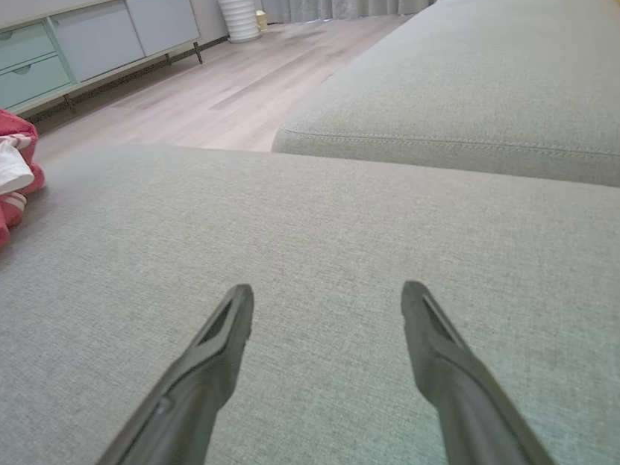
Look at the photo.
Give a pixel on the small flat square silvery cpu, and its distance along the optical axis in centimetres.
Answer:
I don't see any small flat square silvery cpu in this image.
Please report the distance between the lens and the surface at (407, 99). Use a full sentence.
Answer:
The surface at (407, 99) has a depth from the camera of 52 centimetres.
Depth of the low cabinet near (30, 56) from the viewer? Use a full sentence.
Answer:
The estimated depth of the low cabinet near (30, 56) from the camera is 184 centimetres.
Tell me the distance between the camera and the surface at (391, 24). Use a full sentence.
Answer:
Measured from the camera, the surface at (391, 24) is 301 centimetres away.
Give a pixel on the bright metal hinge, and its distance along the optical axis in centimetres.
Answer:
This image doesn't seem to have a bright metal hinge in it.
